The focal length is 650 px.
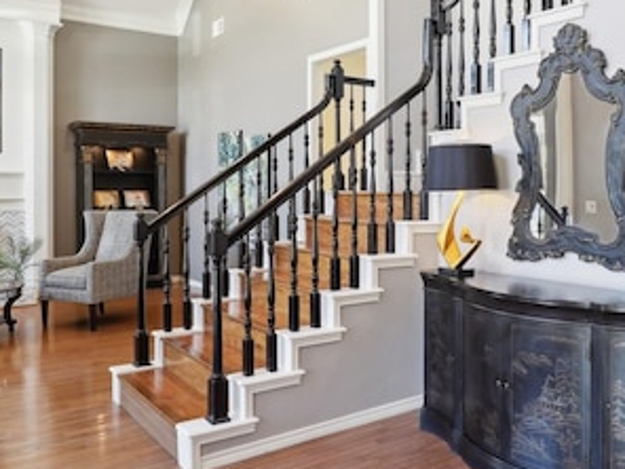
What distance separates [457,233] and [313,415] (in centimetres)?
128

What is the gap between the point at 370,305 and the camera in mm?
3671

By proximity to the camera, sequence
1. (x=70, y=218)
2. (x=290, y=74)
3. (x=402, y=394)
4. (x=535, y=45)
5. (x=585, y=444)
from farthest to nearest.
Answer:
1. (x=70, y=218)
2. (x=290, y=74)
3. (x=402, y=394)
4. (x=535, y=45)
5. (x=585, y=444)

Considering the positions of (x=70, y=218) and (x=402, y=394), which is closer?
(x=402, y=394)

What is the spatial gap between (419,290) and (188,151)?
612 centimetres

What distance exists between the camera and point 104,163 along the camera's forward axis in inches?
345

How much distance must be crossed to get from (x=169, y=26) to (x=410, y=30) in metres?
5.24

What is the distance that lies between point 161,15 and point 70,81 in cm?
157

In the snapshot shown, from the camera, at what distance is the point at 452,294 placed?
3.29 m

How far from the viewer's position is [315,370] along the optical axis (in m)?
3.53

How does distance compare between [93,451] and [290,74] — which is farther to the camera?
[290,74]

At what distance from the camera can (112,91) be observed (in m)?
9.04

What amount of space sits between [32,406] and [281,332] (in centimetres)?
183

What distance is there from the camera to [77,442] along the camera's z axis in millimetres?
3703

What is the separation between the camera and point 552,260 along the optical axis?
3230 millimetres

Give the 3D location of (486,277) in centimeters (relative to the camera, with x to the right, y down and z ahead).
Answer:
(93, 22, 335)

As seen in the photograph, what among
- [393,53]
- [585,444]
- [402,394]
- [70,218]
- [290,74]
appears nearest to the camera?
[585,444]

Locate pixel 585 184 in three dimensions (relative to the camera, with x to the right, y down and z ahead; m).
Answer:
(1.34, -0.24, 3.00)

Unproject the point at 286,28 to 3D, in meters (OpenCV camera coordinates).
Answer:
(-0.26, -2.27, 7.00)

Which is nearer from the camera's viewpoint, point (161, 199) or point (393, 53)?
point (393, 53)

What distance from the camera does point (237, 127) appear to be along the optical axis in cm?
798

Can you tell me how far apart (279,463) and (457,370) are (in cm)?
98

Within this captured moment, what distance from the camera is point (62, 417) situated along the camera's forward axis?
162 inches
